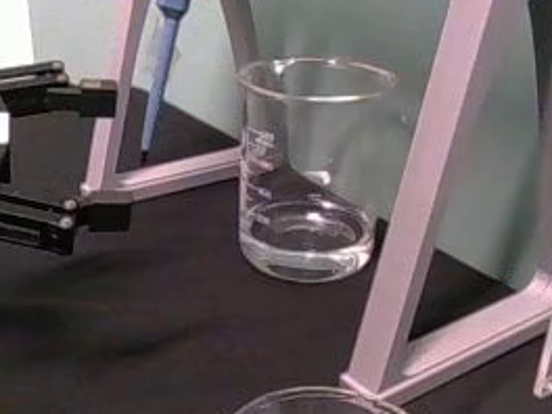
How far is pixel (57,235) from me, looking through this camera in centimetres?
Answer:
33.6
Please verify whether the lens is less than 200 cm from pixel (38,21).
Answer:
Yes
Tell me the distance from the viewpoint to pixel (427,310). [centimetres]
Answer:
48.0
What's the depth of pixel (387,28) in this frame in centimetres?
Answer:
55.1
Who is nearer to the camera, pixel (5,153) or pixel (379,247)?
Answer:
pixel (5,153)
Tell me if pixel (400,88) is beyond 29 cm from the camera.
Answer:
Yes
In three-dimensional space, how far apart are pixel (400,88) and pixel (38,21) in centimetres?
Answer:
63.5
